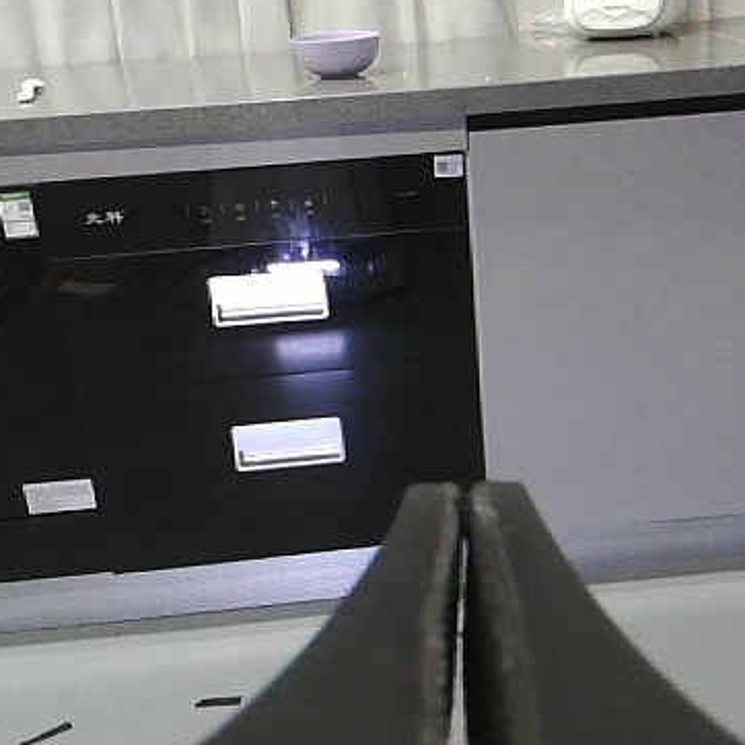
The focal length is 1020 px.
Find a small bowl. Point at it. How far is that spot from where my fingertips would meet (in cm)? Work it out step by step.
Where the fingertips would meet: at (466, 559), depth ≈ 12.0 cm
Small bowl: at (334, 52), depth ≈ 145.8 cm
Forward = object depth - fingertip depth = 145.8 - 12.0 = 133.8 cm
Right of the fingertips ≈ -18.7 cm
Down from the fingertips ≈ -39.0 cm
Total distance = sqrt(forward^2 + right^2 + down^2) = sqrt(133.8^2 + (-18.7)^2 + (-39.0)^2) = 140.6 cm
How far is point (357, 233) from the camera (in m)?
1.432
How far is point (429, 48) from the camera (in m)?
1.791
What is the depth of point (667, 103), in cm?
139.0
